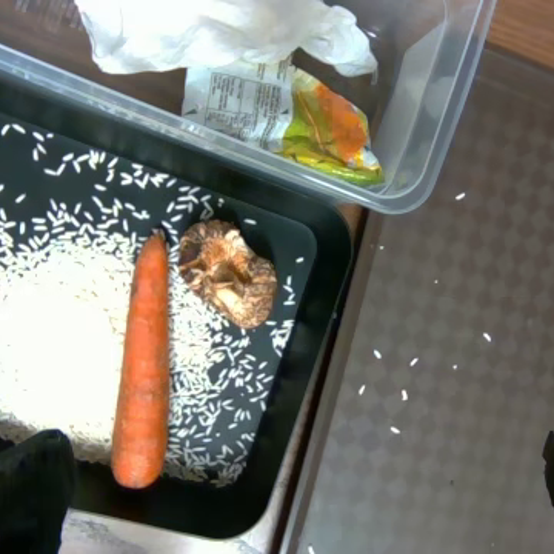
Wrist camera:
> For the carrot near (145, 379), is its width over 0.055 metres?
no
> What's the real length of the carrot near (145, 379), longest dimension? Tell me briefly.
A ruler laid along the carrot near (145, 379) would read about 13.3 centimetres.
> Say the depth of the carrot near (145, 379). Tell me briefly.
From where the picture was taken, the carrot near (145, 379) is about 26.2 centimetres away.
